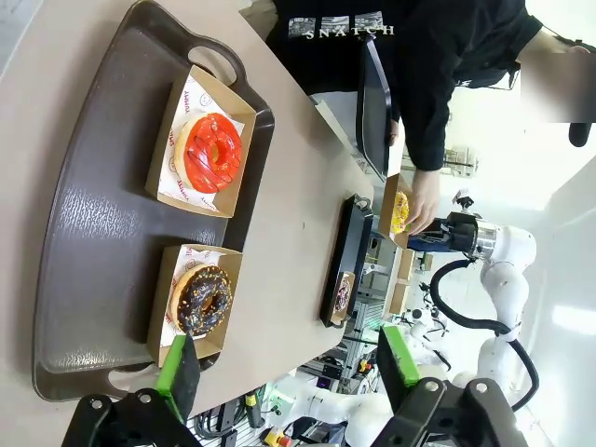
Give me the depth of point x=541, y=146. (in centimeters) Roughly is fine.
393 centimeters, roughly.

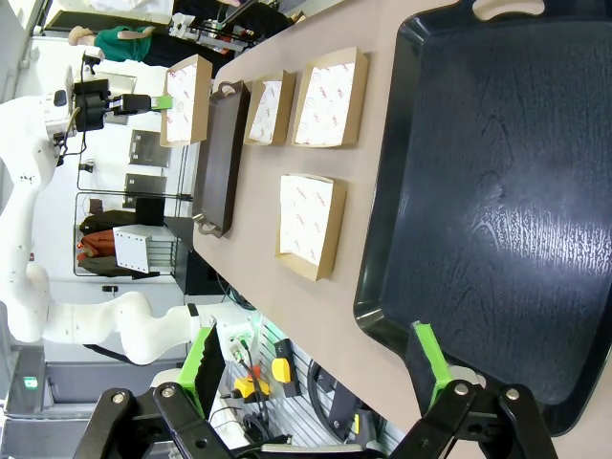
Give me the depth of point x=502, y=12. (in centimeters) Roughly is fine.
26 centimeters, roughly.

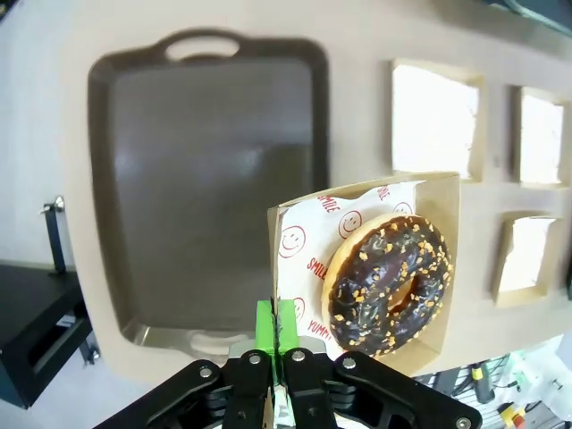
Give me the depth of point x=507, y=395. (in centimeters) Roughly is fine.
68 centimeters, roughly.

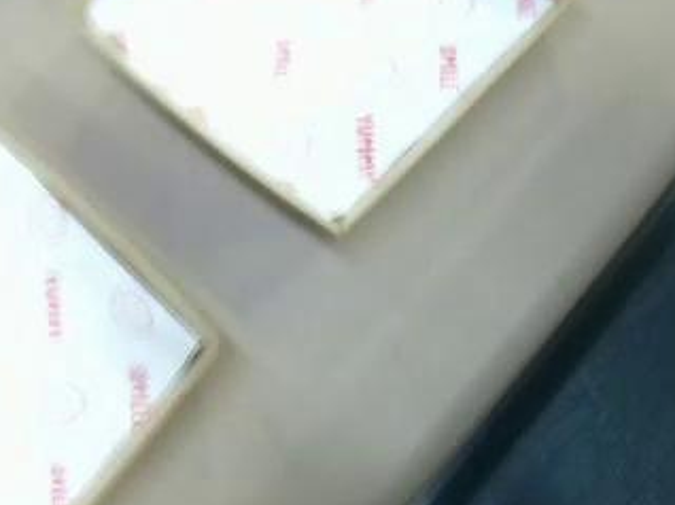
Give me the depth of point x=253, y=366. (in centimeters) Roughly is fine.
25 centimeters, roughly.

